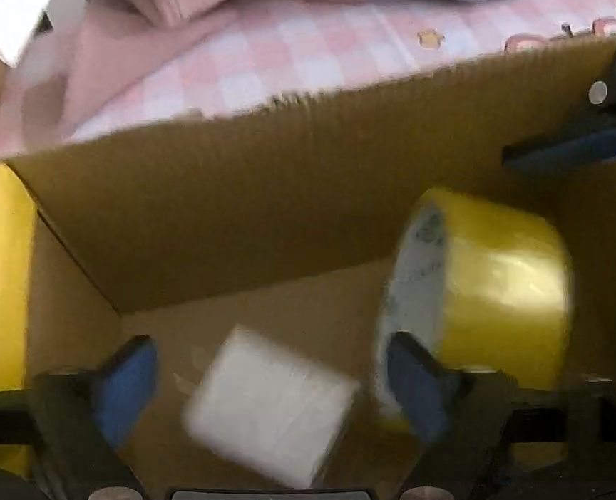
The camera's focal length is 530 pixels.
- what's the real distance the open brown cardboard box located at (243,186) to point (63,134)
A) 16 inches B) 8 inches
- B)
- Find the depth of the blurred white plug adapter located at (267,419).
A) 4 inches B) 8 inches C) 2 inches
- B)
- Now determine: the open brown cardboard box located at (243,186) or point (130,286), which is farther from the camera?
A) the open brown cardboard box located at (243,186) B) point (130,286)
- B)
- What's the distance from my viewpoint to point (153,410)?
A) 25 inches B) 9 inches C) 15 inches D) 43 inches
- B)
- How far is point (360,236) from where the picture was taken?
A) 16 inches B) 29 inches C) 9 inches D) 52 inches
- C)
